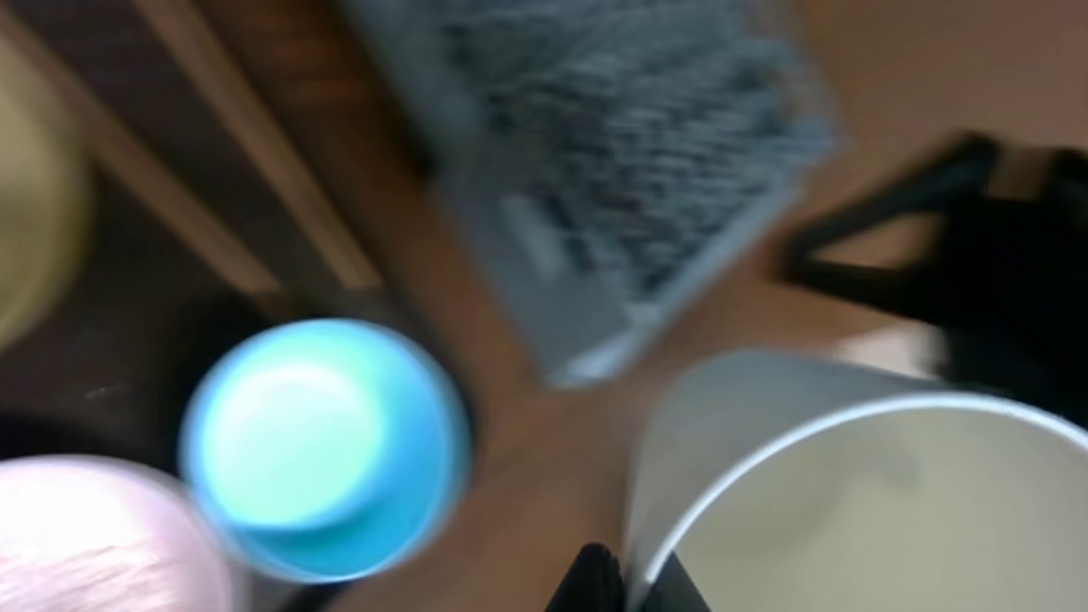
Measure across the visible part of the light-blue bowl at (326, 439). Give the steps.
Real size ≈ 12.3 cm
Edge pixels: (267, 332), (385, 568)
Size in pixels = sqrt((385 - 267)^2 + (568 - 332)^2) = 264 px
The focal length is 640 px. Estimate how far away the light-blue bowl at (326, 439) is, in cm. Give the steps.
Depth = focal length * real size / size in pixels = 640 * 12.3 / 264 = 29.8 cm
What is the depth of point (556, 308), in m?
0.420
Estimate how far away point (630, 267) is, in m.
0.532
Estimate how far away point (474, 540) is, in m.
0.384
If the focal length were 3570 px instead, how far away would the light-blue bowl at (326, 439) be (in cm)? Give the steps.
Depth = focal length * real size / size in pixels = 3570 * 12.3 / 264 = 166.3 cm
